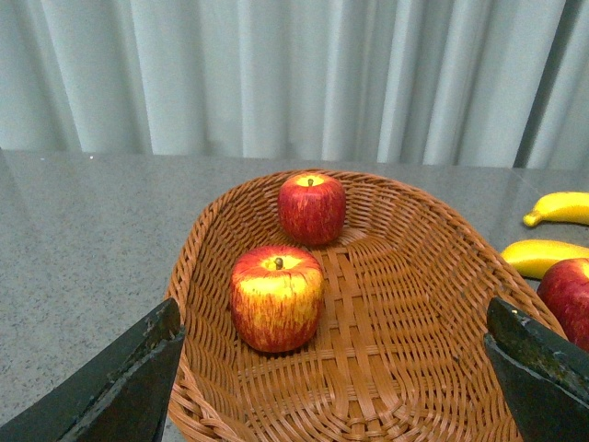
Operator: Locate the banana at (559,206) in 3D relative to the camera. Output x, y, z in inches, where the axes are x forward, y left, z up.
Robot: 17.9, -13.0, 1.0
Operator: Relative to the camera, where is the apple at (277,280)? Axes are x forward, y left, z up; units are inches.
Robot: 9.4, 0.4, -1.4
